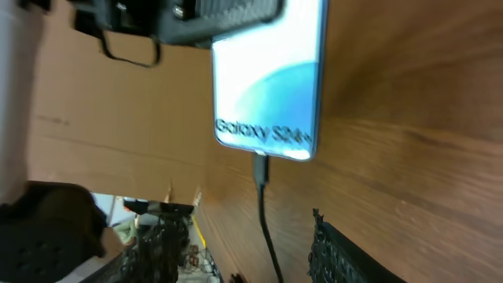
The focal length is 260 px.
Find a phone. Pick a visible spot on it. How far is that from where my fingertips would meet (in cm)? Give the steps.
Where the fingertips would meet: pixel (248, 234), depth ≈ 9.5 cm
Phone: pixel (268, 60), depth ≈ 15.2 cm
Ahead = object depth − fingertip depth = 15.2 − 9.5 = 5.7 cm
Right of the fingertips ≈ 1.2 cm
Down from the fingertips ≈ -8.3 cm
Total distance = √(ahead² + right² + down²) = √(5.7² + 1.2² + (-8.3)²) = 10.1 cm
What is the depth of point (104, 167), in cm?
77.7
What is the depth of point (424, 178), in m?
0.264
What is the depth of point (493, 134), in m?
0.222
